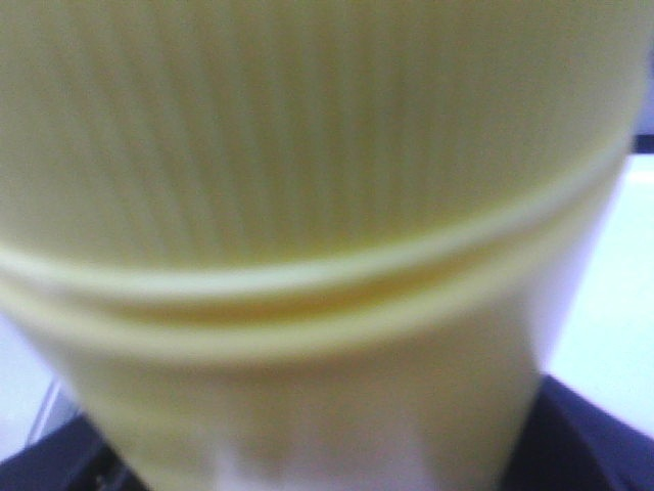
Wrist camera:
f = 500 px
What's the depth to the bottle located at (308, 153), in centimeters? Answer: The z-distance from the camera to the bottle located at (308, 153) is 13.0 centimeters.
How far does the camera sit from point (146, 221), in centimeters? Answer: The distance from the camera to point (146, 221) comes out to 14.8 centimeters.
In the actual world, point (146, 221) is how far from the bottle located at (308, 153), in centimeters? Answer: distance from point (146, 221) to the bottle located at (308, 153) is roughly 5.4 centimeters
Find the distance between point (442, 212) and the camera. I need it in centimeters. Answer: The range from the camera to point (442, 212) is 15.7 centimeters.
